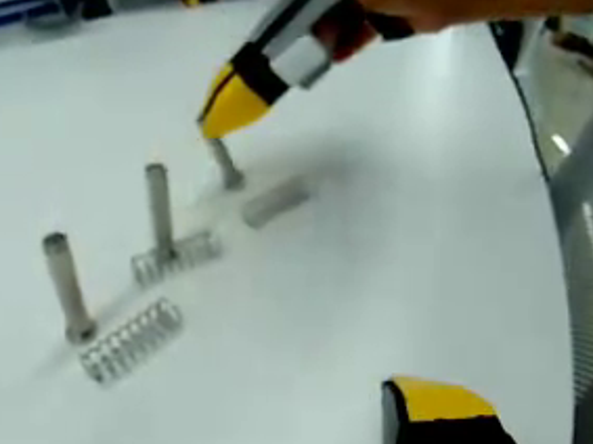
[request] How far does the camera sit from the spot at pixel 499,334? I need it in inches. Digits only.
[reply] 8.5
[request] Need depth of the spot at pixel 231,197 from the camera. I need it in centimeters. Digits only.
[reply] 31.3
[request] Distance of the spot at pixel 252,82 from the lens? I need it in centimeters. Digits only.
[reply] 26.1
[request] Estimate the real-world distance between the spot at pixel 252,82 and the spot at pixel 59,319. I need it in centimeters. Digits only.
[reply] 17.7
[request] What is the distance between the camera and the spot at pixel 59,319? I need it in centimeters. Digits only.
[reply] 20.2
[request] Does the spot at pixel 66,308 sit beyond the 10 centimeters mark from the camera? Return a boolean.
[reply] true
